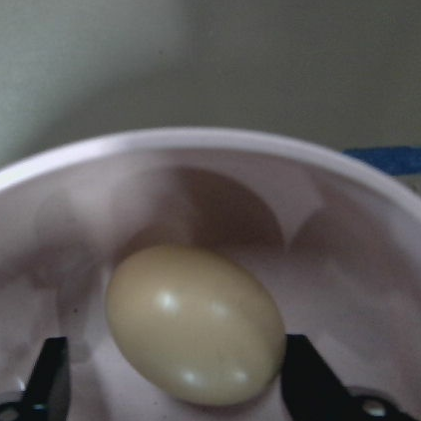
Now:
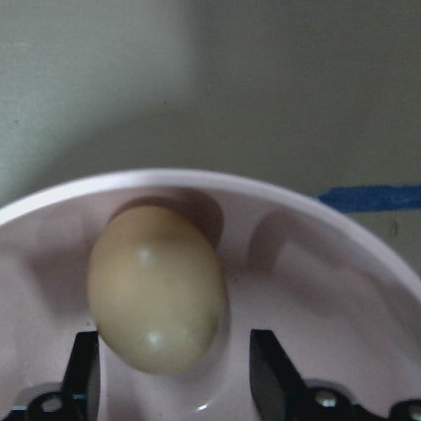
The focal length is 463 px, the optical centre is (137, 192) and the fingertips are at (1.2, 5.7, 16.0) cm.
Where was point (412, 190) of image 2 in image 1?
out of view
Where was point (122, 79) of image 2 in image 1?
[111, 25]
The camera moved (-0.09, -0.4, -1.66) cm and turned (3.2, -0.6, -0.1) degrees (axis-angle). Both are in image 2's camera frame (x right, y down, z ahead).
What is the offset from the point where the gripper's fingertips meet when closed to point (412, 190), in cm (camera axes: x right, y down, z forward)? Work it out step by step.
Same point in image 1: out of view, so can't triangulate
Depth by eye ≈ 16.9 cm
Right of the camera = (x - centre x) * depth / focal length = (412 - 137) * 16.9 / 463 = 10.0 cm
Down from the camera = (y - centre y) * depth / focal length = (190 - 192) * 16.9 / 463 = -0.1 cm
Offset = (right, down, depth) - fingertips = (10.0, -0.1, 16.9) - (1.2, 5.7, 16.0) = (8.8, -5.8, 0.9) cm
Is that point where the fingertips would close? no
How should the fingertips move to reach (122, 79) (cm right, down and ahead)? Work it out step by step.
Same point in image 1: (111, 25)
Lens distortion: small
With the camera's turn undone = (111, 25) rotated by (-3.2, 0.6, 0.1) degrees = (117, 54)
Shift in y = 54 - 79 = -25 px
Pixels from centre = 54 - 192 = -138 px
Depth = (focal length * move down - pixels from centre * move ahead) / shift = (463 * (-0.4) - (-138) * (-1.66)) / (-25) = (-185.2 - 229.08) / (-25) = -414.28 / (-25) = 16.6 cm
Right of the camera = (x - centre x) * depth / focal length = (122 - 137) * 16.6 / 463 = -0.5 cm
Down from the camera = (y - centre y) * depth / focal length = (79 - 192) * 16.6 / 463 = -4.1 cm
Offset = (right, down, depth) - fingertips = (-0.5, -4.1, 16.6) - (1.2, 5.7, 16.0) = (-1.7, -9.8, 0.6) cm
Is that point where the fingertips would close? no
